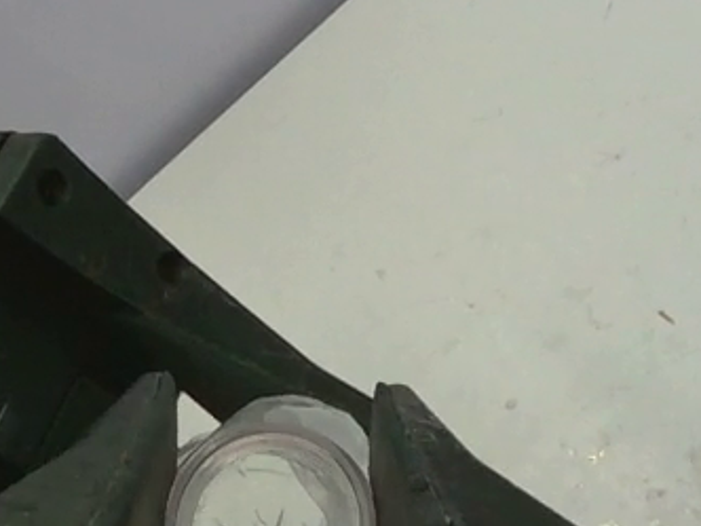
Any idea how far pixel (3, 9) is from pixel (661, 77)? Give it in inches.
18.3 in.
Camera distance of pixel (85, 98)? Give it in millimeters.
706 mm.
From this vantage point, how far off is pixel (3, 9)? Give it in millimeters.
621 mm.
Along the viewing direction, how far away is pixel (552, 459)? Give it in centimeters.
56.6 cm.
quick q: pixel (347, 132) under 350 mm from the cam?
Nope.
